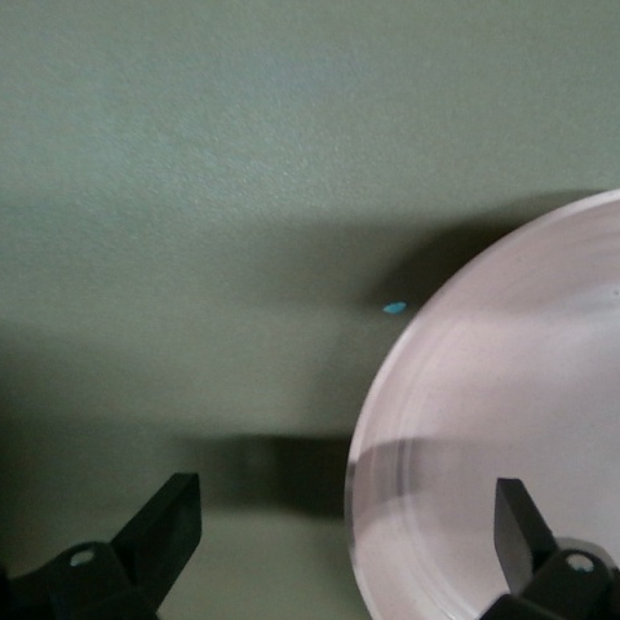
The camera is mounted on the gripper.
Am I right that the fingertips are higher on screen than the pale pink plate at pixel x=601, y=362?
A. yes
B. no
B.

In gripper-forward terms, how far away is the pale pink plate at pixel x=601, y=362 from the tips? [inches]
0.5 inches

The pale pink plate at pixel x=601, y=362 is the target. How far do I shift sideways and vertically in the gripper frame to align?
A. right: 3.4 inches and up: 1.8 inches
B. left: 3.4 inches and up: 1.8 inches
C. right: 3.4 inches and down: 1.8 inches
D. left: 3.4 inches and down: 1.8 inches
A.

